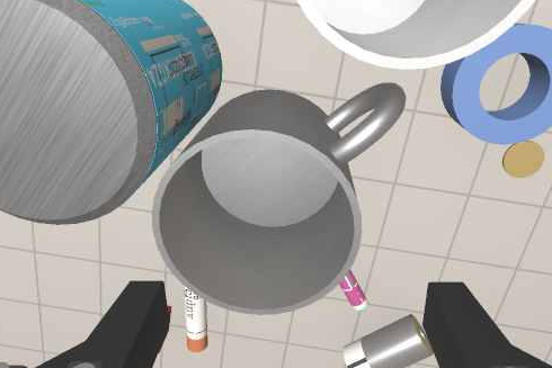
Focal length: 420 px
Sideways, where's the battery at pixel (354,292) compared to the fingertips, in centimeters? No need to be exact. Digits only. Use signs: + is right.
4

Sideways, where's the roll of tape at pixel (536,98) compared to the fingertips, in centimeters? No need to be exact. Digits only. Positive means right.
12

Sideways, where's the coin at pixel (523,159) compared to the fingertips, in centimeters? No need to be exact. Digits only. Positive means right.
12

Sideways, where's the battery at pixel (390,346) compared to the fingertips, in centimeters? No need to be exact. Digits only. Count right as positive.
6

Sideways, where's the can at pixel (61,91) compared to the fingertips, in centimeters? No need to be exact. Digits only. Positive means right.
-7

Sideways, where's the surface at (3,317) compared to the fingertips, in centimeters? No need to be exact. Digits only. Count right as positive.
-20

